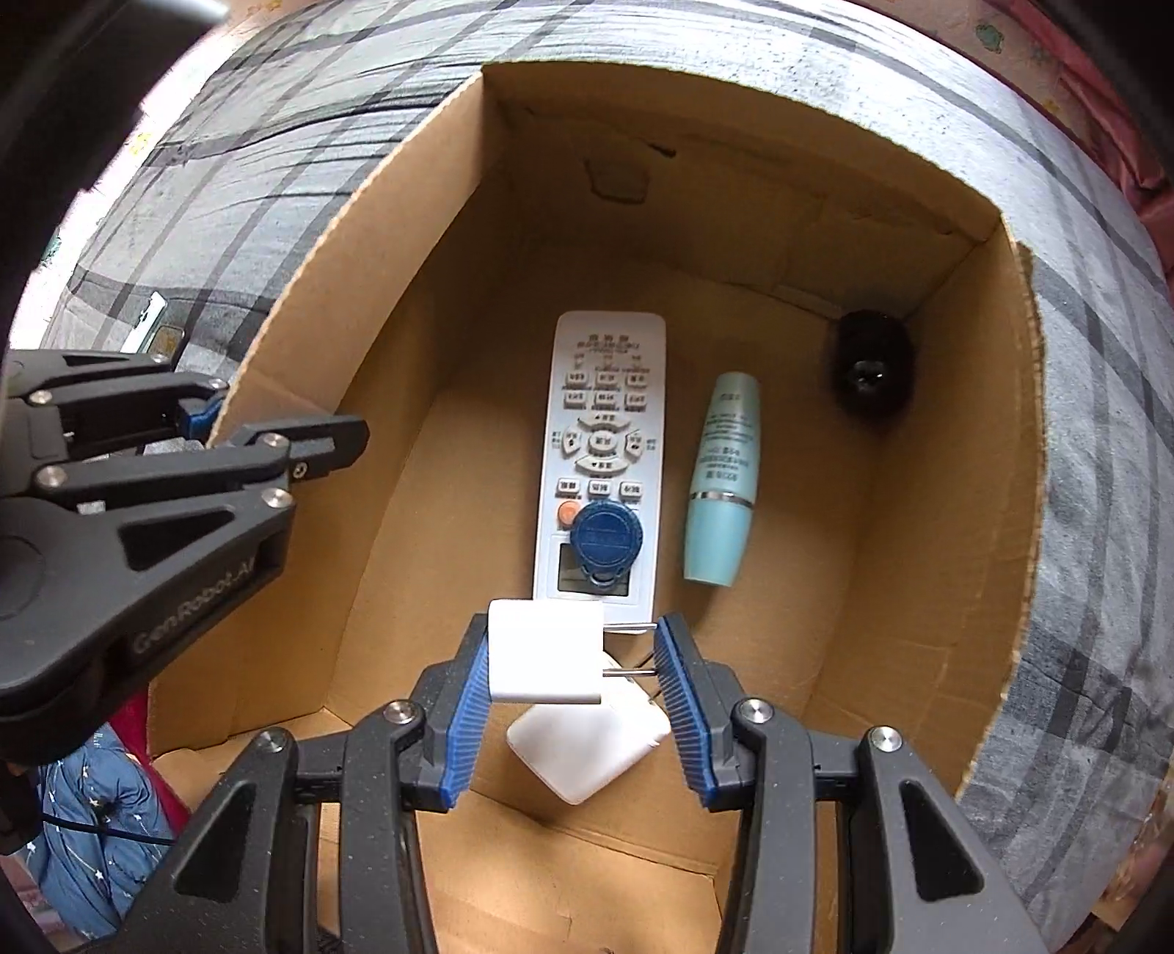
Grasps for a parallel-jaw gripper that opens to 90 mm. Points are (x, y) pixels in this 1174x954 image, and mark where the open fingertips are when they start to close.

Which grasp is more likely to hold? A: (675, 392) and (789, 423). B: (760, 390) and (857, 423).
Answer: A

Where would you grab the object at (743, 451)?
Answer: [[666, 467], [775, 490]]

